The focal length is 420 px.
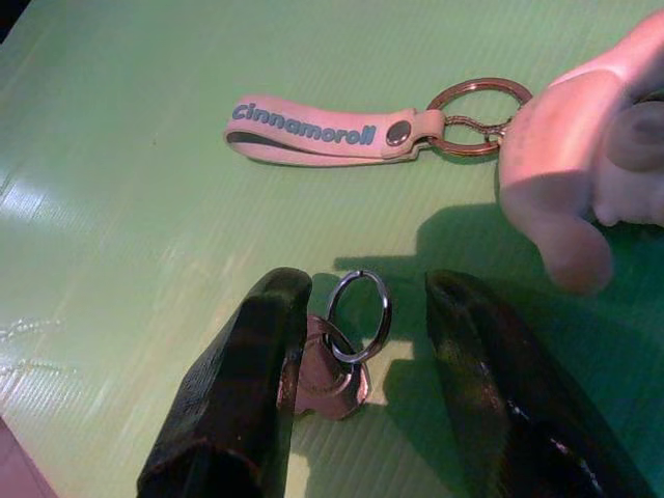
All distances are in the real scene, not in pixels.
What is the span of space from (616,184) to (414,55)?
82 millimetres

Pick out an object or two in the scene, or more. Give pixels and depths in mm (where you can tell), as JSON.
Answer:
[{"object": "pale figure charm", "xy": [581, 156], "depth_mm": 86}, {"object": "strap keychain", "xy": [312, 129], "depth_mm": 136}, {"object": "key ring", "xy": [360, 316]}]

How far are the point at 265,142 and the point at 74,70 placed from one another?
0.202 metres

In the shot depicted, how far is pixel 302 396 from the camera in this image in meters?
0.112

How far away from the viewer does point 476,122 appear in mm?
118

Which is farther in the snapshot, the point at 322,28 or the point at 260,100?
the point at 322,28

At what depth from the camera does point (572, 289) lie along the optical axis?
0.085 meters

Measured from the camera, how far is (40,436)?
0.167 m

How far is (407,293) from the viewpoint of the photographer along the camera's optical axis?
114mm

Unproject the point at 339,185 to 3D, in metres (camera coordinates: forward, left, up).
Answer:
(0.136, -0.001, 0.021)

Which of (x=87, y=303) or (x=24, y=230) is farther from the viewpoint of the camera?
(x=24, y=230)

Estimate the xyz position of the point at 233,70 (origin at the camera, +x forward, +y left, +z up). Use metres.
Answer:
(0.184, 0.046, 0.080)

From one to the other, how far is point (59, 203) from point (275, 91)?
0.452ft

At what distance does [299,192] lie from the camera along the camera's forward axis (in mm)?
143

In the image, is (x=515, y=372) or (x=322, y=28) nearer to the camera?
(x=515, y=372)

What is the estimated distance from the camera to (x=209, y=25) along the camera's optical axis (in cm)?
20.6

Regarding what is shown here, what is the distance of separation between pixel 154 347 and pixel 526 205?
0.132 m

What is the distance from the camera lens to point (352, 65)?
0.151 m
